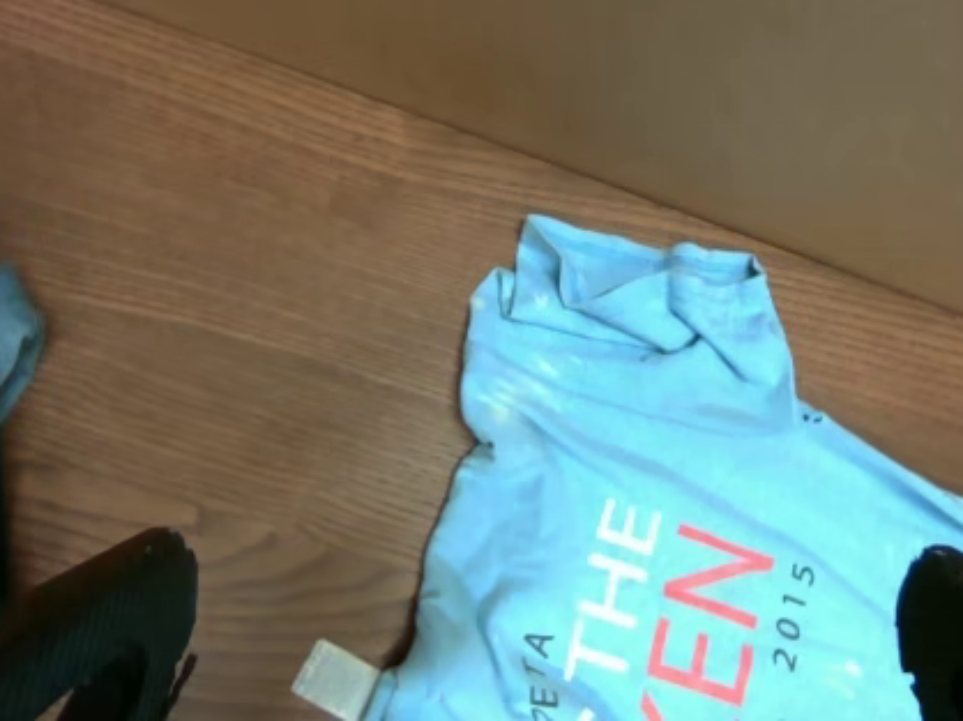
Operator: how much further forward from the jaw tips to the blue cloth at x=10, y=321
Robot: 22.7 centimeters
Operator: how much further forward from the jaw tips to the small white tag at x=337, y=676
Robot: 17.6 centimeters
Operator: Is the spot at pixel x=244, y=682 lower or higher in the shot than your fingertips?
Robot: lower
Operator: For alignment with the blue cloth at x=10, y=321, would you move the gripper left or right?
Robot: left
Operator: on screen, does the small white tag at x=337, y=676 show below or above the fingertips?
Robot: below
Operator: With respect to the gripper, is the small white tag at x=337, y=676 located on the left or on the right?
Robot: left
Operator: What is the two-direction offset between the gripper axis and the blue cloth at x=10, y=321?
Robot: 24.5 centimeters left / 8.1 centimeters down
